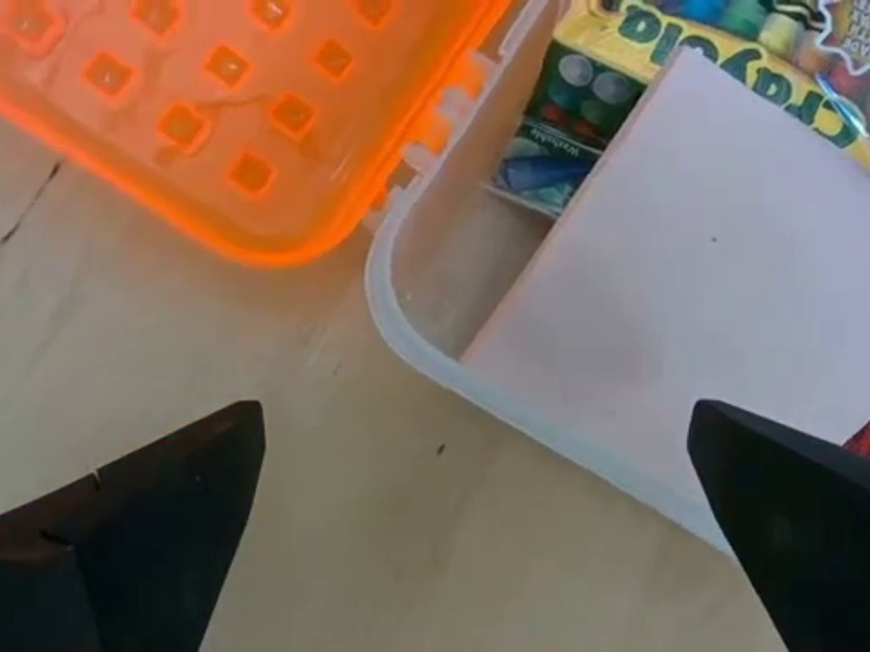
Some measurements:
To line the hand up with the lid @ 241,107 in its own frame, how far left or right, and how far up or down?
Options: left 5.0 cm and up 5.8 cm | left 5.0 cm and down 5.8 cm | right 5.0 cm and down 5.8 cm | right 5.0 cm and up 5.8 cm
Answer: left 5.0 cm and up 5.8 cm
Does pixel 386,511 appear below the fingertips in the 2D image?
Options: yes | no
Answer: yes
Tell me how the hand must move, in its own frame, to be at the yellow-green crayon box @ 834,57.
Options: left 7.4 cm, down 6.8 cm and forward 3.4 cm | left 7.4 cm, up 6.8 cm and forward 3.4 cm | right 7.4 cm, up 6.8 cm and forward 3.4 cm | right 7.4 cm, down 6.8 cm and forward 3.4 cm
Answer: right 7.4 cm, up 6.8 cm and forward 3.4 cm
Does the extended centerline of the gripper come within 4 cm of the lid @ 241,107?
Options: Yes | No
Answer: No
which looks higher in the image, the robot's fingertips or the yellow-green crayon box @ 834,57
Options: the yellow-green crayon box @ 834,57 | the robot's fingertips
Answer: the yellow-green crayon box @ 834,57
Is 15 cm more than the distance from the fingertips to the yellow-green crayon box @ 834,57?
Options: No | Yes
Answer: Yes
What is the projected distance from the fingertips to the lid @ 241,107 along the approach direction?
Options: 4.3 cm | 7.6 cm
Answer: 4.3 cm
